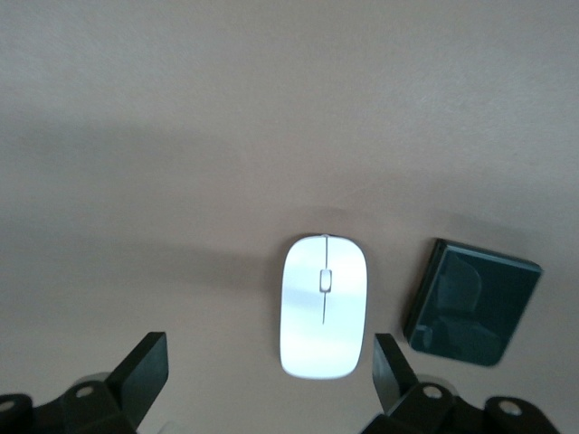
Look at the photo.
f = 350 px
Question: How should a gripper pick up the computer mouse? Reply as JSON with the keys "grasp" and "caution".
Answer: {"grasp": "close the jaws on its two long sides", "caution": "grip gently and avoid pressing on the buttons or scroll wheel"}

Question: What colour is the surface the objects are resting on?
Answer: Greyish beige

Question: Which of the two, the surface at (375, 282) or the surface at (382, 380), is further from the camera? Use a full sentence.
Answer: In terms of distance to the camera, between the surface at (375, 282) and the surface at (382, 380) the larger belongs to the surface at (375, 282).

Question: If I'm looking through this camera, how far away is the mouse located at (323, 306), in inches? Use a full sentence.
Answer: The camera is separated from the mouse located at (323, 306) by 8.8 inches.

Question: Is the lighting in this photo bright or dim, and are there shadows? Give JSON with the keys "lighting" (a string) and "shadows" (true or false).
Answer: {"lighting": "dim", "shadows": true}

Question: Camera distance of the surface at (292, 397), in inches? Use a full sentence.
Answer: The range from the camera to the surface at (292, 397) is 10.7 inches.

